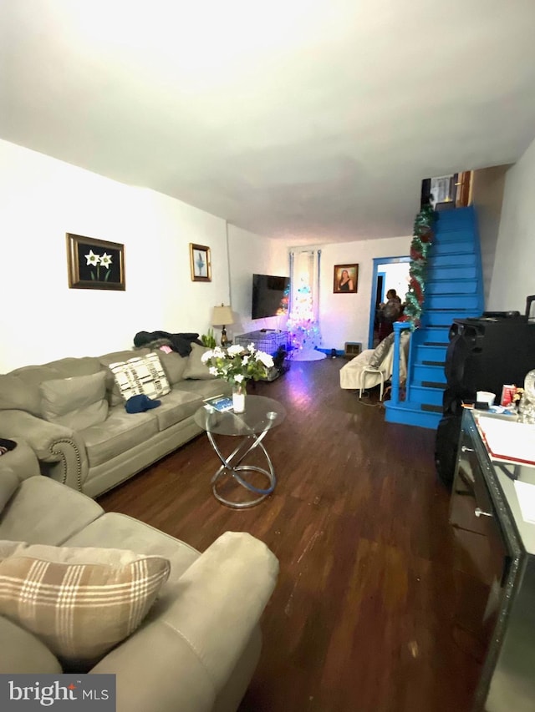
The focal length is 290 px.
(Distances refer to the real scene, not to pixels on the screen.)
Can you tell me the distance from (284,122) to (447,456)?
2.52m

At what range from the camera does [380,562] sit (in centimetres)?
156

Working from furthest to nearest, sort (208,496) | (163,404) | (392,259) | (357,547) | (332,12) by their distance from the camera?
(392,259)
(163,404)
(208,496)
(357,547)
(332,12)

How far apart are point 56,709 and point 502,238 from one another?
3974 mm

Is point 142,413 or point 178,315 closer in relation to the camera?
point 142,413

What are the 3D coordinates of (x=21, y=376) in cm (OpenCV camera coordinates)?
(-186, 15, 222)

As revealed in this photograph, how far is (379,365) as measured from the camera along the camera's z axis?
3.99 metres

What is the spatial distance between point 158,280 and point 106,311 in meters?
0.70

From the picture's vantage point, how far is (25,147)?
233 centimetres

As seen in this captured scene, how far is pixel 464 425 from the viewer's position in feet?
5.30

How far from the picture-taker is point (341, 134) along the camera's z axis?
6.97 feet

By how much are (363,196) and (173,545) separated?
380cm

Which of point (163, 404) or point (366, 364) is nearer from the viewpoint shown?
point (163, 404)

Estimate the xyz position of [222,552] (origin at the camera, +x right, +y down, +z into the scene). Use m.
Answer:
(-0.13, 0.58, 0.88)

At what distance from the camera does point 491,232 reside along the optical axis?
11.0 ft

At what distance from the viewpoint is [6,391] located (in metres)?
2.00

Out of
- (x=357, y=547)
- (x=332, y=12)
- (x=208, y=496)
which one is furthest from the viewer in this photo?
(x=208, y=496)

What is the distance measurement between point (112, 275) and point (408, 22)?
2.95m

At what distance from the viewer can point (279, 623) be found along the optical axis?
1274 mm

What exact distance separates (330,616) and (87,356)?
283 centimetres

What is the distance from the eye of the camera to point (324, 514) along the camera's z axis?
1908 mm

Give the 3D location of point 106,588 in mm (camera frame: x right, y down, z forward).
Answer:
(-331, 480, 606)

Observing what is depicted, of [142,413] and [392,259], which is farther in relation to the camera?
[392,259]
